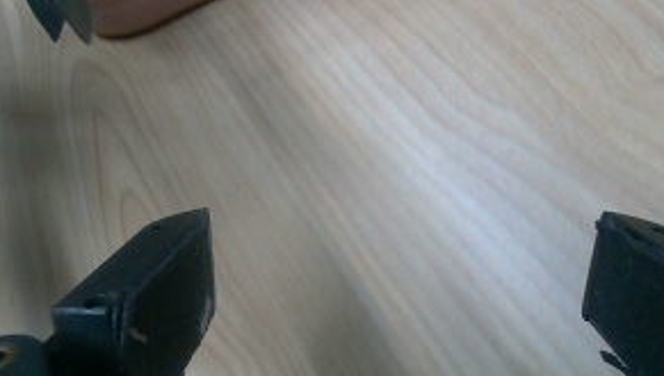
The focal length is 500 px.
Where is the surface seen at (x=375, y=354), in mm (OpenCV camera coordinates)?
(12, 46, 133)

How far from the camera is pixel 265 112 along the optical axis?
0.193 metres

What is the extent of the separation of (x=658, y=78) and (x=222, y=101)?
0.521ft

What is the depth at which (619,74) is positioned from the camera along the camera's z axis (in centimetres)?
17.1

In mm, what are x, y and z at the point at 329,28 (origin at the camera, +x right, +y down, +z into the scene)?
(-1, -67, 214)

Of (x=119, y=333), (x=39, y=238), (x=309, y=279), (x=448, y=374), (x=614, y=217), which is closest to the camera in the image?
(x=119, y=333)

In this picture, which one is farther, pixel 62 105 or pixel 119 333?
pixel 62 105

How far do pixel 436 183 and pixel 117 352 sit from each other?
0.390ft

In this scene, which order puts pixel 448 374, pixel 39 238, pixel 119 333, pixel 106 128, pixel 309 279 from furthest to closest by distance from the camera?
pixel 106 128 > pixel 39 238 > pixel 309 279 > pixel 448 374 > pixel 119 333

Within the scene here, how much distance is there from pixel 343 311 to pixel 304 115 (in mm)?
80

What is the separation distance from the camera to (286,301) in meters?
0.147

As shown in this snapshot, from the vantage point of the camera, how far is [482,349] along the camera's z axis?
128mm

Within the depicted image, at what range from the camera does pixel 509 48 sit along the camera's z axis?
187 mm

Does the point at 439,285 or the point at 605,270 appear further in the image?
the point at 439,285

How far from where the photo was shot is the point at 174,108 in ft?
0.673

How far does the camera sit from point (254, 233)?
6.44 inches

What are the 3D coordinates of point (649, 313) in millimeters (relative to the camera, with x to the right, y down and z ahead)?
(48, 19, 72)

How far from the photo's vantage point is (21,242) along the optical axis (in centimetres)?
18.1

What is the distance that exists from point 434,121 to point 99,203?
0.125 m

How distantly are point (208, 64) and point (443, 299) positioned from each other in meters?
0.142

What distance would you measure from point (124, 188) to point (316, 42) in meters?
0.096

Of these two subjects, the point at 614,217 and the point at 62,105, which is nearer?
the point at 614,217

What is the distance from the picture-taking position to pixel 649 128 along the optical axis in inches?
6.13
